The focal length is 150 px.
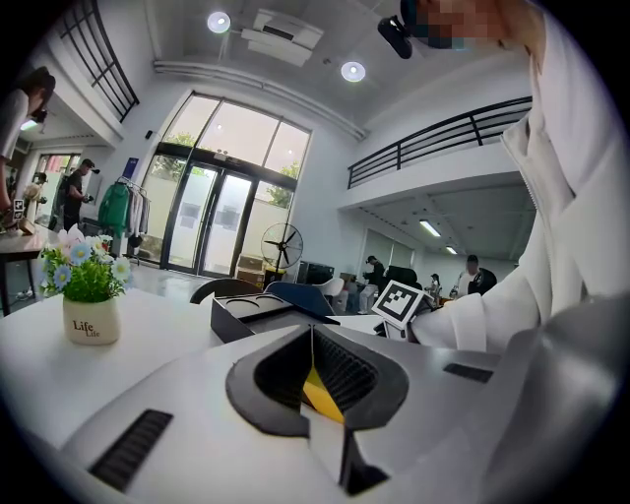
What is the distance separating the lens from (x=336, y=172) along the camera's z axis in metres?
3.749

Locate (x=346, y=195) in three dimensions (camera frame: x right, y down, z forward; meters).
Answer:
(0.850, -1.433, 3.570)

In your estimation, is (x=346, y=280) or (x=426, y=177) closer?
(x=426, y=177)

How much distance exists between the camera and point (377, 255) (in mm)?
4670

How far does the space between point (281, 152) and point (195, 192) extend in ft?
7.366

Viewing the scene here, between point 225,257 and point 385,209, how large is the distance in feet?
13.335

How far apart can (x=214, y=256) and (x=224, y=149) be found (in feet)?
8.113

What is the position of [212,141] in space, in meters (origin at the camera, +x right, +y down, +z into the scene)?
(-2.330, -2.561, 2.563)

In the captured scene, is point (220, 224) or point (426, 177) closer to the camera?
point (426, 177)

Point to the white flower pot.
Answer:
(90, 320)

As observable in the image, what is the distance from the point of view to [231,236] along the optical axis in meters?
3.009

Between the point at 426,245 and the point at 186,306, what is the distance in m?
7.644

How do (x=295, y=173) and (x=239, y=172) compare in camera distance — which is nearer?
(x=239, y=172)

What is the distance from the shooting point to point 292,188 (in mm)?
3481

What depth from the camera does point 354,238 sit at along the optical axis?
415.7 cm

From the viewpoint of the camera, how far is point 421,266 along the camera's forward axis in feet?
18.803

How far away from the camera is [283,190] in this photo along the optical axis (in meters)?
3.443

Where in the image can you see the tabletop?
[149, 316]

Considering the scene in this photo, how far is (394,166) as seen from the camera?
2.683 metres
